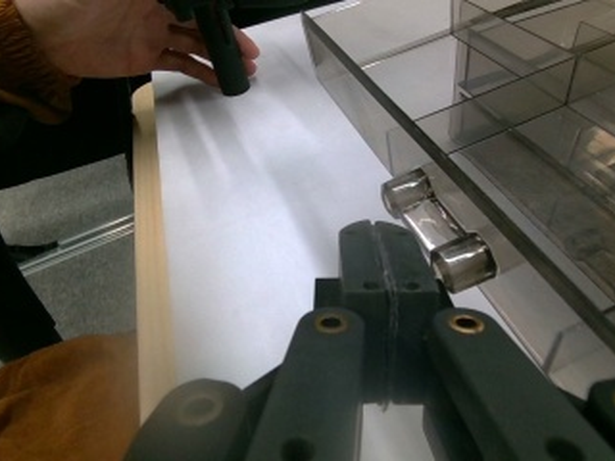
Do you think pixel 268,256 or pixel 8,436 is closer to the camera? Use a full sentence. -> Of pixel 268,256 and pixel 8,436, the lower depth value goes to pixel 268,256.
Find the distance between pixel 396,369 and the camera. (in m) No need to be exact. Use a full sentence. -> The depth of pixel 396,369 is 0.08 metres.
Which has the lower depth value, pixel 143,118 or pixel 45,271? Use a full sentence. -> When pixel 143,118 and pixel 45,271 are compared by distance to the camera, the closer is pixel 143,118.
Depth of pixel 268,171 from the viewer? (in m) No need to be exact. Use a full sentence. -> The distance from the camera to pixel 268,171 is 0.26 metres.
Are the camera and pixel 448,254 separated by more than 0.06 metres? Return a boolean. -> true
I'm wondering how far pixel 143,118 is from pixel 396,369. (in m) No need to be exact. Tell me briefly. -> Straight-line distance, pixel 396,369 to pixel 143,118: 0.36 metres.
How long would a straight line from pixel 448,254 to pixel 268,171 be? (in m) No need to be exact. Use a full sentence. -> The segment joining pixel 448,254 and pixel 268,171 has a length of 0.19 metres.
